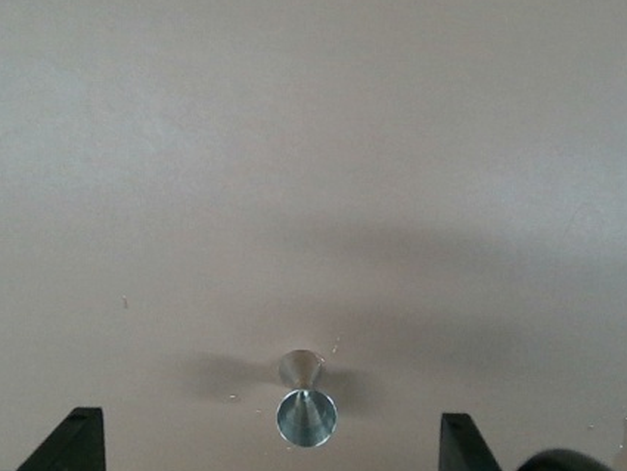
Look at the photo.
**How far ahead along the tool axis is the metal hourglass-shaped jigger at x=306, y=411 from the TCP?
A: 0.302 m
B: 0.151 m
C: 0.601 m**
A

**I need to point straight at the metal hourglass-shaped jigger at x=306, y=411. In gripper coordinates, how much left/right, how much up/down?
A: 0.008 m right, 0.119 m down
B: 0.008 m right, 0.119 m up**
A

